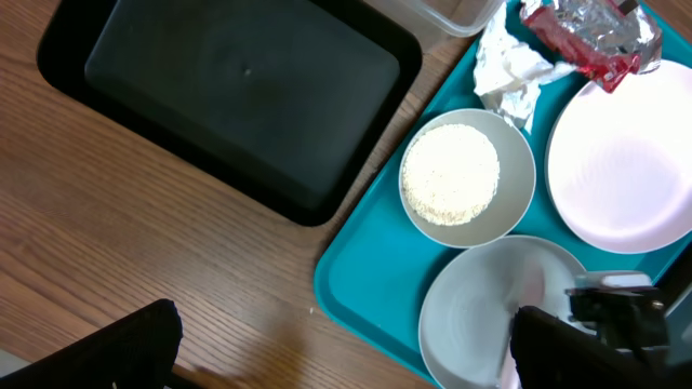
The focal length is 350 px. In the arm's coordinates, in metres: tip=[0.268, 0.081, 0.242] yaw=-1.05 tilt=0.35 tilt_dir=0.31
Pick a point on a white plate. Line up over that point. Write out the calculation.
White plate: pixel (619, 171)
Going straight down, the gripper lands at: (325, 200)
Offset right in the image ≈ 0.295 m
Offset up in the image ≈ 0.032 m
Image right, in the arm's axes = (cos(yaw), sin(yaw)) = (cos(-1.05), sin(-1.05)) = (0.498, -0.867)
Image up, in the arm's axes = (-sin(yaw), cos(yaw)) = (0.867, 0.498)
Move = offset right * image right + offset up * image up = 0.295 * (0.498, -0.867) + 0.032 * (0.867, 0.498) = (0.175, -0.240) m
Target = tip + move = (0.268, 0.081) + (0.175, -0.240) = (0.443, -0.159) m
Length of the move = sqrt(0.175^2 + (-0.240)^2) = 0.297 m
Lined up already (within 0.02 m)? 0.297 >= 0.02, so no
